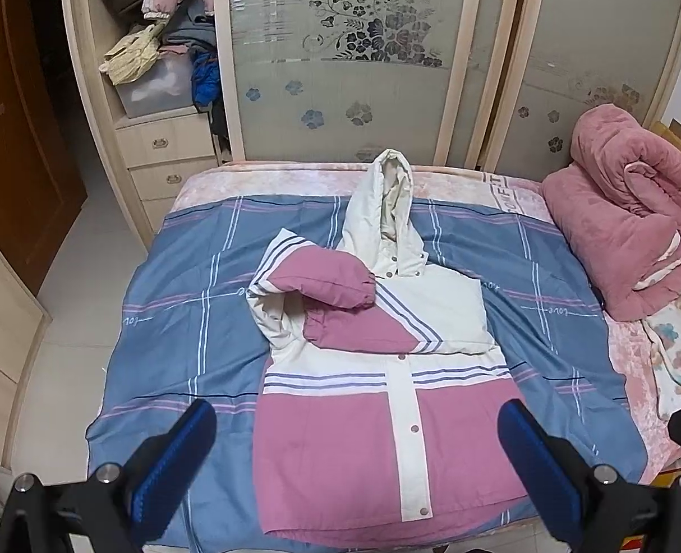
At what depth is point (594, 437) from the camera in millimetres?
564

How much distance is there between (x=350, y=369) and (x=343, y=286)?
0.17m

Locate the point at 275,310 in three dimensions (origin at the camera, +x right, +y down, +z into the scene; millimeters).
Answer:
(-133, 69, 697)

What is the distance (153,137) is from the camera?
3.883 ft

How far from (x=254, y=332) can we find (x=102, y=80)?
46.91 inches

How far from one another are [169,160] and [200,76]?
42.4 cm

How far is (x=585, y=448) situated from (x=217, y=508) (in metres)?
0.77

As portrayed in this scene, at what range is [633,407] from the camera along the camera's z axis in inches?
23.70

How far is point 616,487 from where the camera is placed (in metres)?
0.05

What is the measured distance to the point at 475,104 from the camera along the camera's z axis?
1.11 metres

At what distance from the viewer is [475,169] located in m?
1.33

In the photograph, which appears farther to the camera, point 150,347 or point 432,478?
point 150,347

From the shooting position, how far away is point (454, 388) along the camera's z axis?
2.140 ft

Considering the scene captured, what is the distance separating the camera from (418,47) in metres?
0.93

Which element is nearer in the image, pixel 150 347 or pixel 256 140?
pixel 150 347

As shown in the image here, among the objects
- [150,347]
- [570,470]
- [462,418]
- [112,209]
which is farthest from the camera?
[112,209]

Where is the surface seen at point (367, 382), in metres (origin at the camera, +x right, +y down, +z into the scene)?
(0.053, 0.210, 0.662)

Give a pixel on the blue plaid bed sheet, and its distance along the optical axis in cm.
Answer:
(175, 328), 74.1 cm
